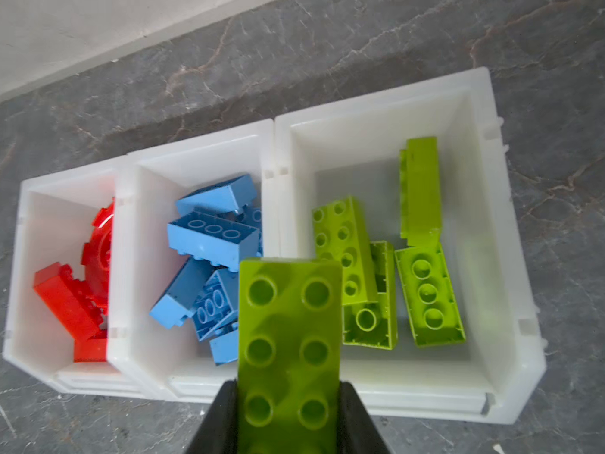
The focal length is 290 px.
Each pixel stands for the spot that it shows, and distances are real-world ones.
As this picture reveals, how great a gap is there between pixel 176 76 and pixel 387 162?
251 millimetres

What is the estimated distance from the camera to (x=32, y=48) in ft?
1.204

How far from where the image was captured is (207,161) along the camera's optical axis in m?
0.217

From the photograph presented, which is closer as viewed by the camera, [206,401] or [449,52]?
[206,401]

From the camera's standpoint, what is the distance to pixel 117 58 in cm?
35.3

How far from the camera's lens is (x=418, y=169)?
20.0cm

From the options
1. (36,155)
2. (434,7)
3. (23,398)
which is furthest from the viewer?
(36,155)

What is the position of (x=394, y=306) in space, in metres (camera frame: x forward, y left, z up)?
(0.194, -0.059, -0.049)

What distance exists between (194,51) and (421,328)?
1.117 feet

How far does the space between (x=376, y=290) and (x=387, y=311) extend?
1.3cm

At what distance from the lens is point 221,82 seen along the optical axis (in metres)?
0.301

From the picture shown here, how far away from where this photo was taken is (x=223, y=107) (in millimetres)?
296

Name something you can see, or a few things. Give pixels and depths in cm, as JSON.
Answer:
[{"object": "lime green studded plastic brick", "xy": [287, 329], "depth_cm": 8.0}]

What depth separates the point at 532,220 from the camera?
0.210m

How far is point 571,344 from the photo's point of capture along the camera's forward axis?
0.636ft

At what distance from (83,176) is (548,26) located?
37.5 centimetres

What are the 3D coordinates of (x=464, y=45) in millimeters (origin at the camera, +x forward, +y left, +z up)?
(241, -129, 137)

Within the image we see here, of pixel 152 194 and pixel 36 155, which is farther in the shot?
pixel 36 155
